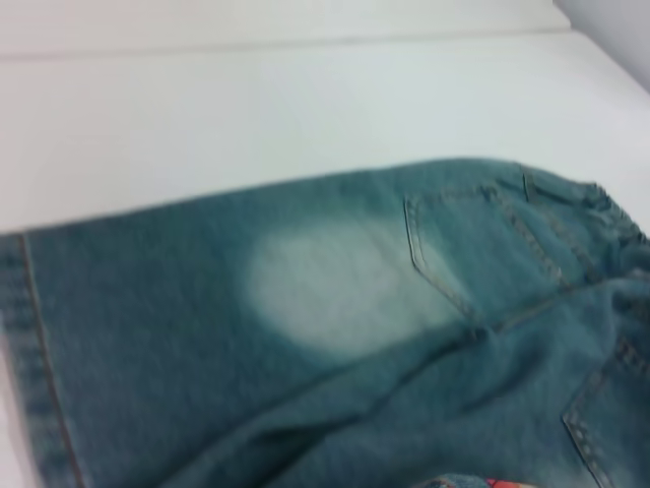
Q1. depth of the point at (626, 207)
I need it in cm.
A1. About 59.6 cm.

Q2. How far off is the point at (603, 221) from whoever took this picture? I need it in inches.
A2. About 21.5 in.

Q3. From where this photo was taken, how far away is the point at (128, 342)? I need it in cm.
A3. About 29.7 cm.

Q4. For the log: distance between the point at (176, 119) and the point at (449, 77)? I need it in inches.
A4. About 12.2 in.

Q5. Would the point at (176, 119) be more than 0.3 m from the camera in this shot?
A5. Yes.

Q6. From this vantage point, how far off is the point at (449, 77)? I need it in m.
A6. About 0.604 m.

